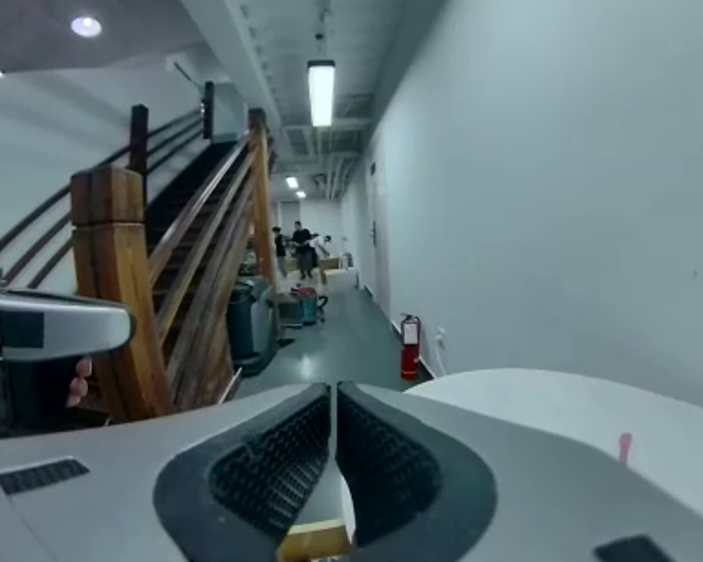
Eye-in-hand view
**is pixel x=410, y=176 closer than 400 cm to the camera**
Yes.

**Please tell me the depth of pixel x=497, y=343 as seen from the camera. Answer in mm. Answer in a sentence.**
Measured from the camera, pixel x=497, y=343 is 1066 mm away.

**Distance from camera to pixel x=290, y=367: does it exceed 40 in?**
Yes.

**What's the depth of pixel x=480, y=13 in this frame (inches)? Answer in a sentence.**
Looking through the camera, pixel x=480, y=13 is about 29.8 in away.

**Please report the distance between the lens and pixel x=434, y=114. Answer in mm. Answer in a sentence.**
From the viewpoint of this photo, pixel x=434, y=114 is 1380 mm away.

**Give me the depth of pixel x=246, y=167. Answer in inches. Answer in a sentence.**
The z-distance from the camera to pixel x=246, y=167 is 82.9 in.

